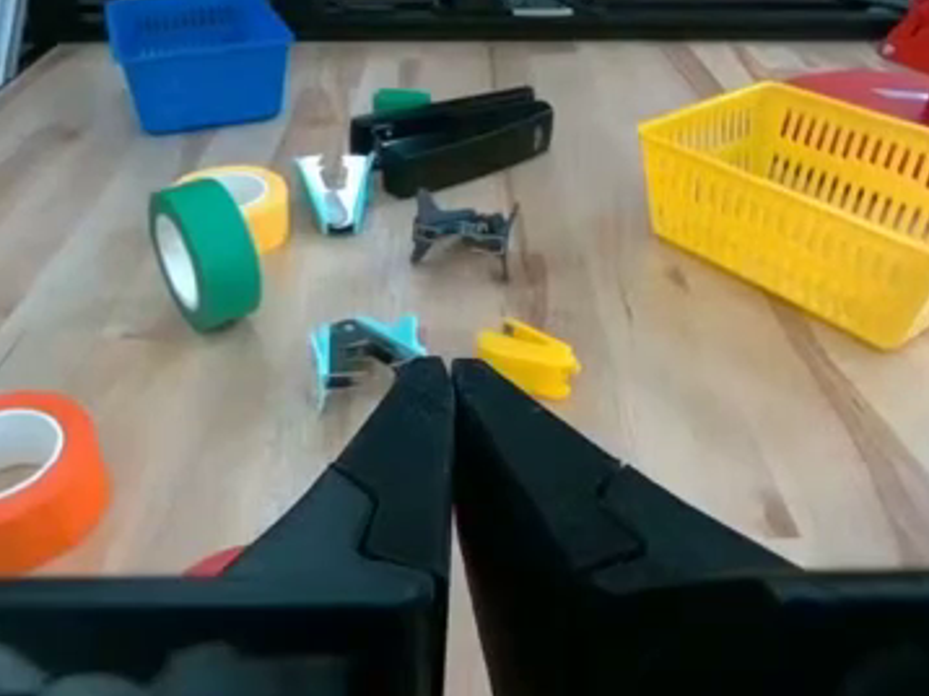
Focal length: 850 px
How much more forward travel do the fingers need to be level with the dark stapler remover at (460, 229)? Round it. 29 centimetres.
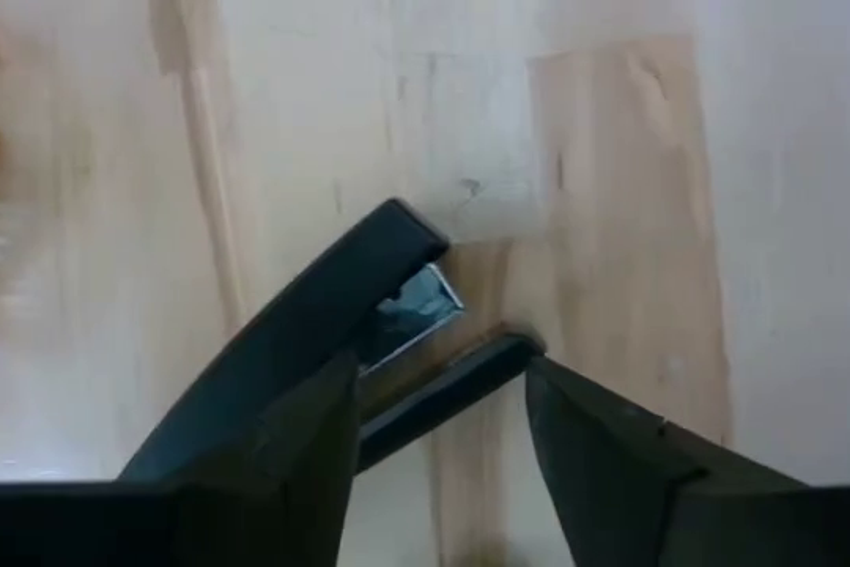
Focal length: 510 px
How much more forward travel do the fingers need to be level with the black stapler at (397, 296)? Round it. 4 centimetres.
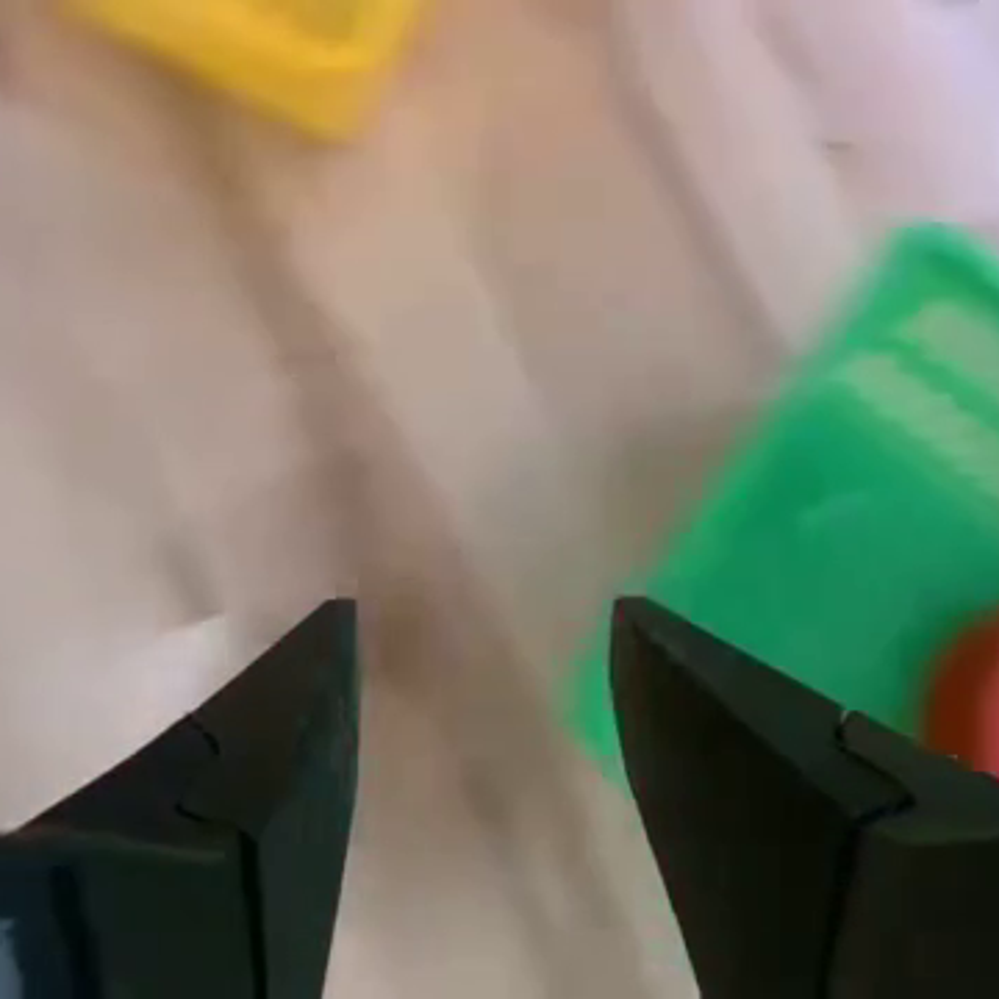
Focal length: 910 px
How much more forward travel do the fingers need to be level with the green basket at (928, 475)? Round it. 10 centimetres.
